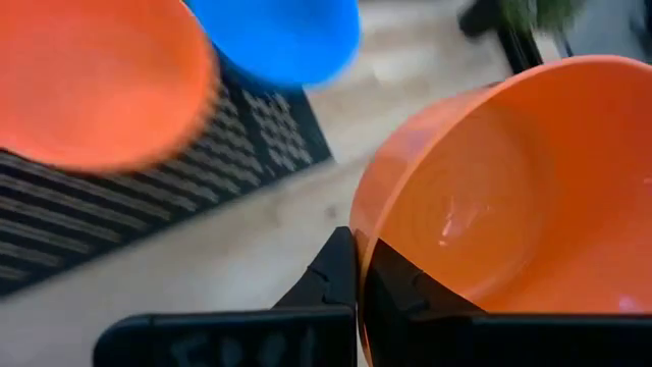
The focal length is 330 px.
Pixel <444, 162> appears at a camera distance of 13.1 cm.
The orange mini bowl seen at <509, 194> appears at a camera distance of 14.6 cm.
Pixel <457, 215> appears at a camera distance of 14.4 cm.
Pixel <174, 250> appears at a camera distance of 33.7 cm.
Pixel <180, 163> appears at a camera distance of 22.7 cm.
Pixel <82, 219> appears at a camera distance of 19.7 cm.
